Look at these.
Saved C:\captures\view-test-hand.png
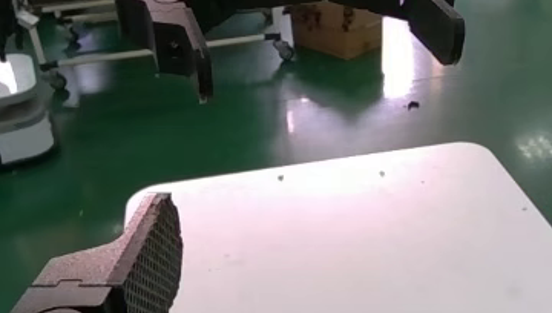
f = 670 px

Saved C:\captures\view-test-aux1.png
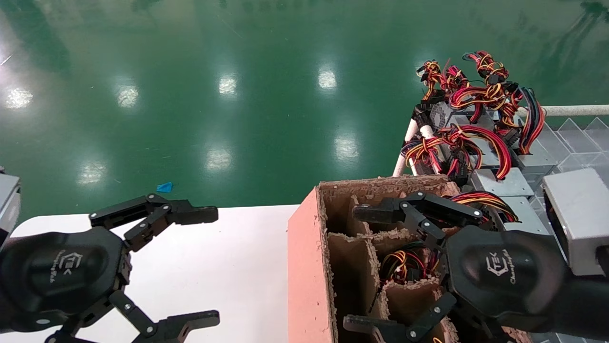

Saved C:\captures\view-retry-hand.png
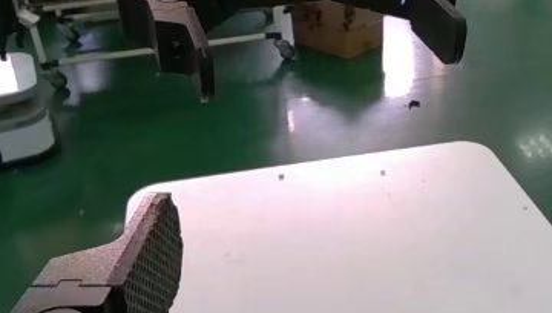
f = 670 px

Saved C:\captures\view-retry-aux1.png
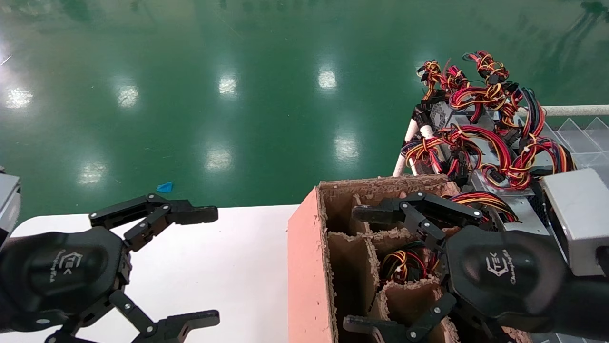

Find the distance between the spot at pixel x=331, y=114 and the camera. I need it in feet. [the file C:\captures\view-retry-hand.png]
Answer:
8.3
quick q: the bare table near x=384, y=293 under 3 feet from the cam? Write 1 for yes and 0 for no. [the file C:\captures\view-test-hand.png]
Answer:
1
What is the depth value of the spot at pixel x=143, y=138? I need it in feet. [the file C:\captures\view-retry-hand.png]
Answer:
8.1
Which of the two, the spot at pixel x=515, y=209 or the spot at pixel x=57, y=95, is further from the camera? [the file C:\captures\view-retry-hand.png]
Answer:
spot at pixel x=57, y=95
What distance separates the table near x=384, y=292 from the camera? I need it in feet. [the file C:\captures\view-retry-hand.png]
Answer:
2.6
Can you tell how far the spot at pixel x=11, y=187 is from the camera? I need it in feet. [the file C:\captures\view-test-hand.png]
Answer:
7.5
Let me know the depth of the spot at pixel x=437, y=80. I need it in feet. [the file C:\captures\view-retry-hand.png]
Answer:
8.9
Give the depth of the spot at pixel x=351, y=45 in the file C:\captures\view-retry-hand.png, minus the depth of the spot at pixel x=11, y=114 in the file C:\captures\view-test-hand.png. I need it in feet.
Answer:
2.1
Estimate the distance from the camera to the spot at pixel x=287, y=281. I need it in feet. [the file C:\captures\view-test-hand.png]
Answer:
2.7
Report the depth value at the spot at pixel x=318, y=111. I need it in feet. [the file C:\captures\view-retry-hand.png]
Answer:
8.4
